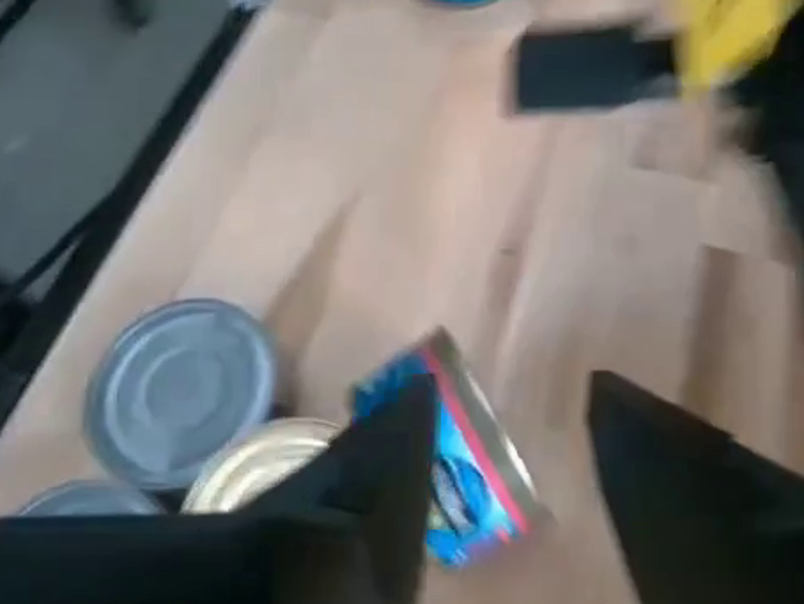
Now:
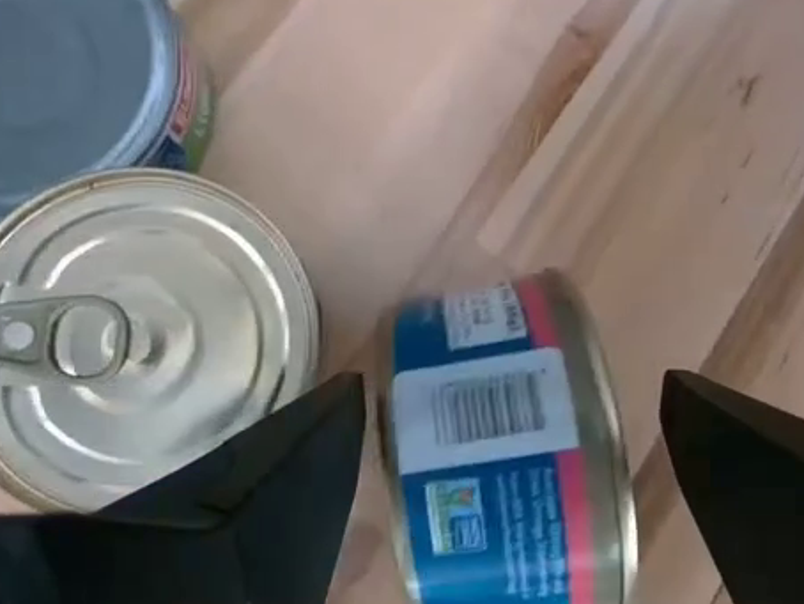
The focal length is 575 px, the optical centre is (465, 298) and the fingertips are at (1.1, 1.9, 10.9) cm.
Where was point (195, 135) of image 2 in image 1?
[288, 396]
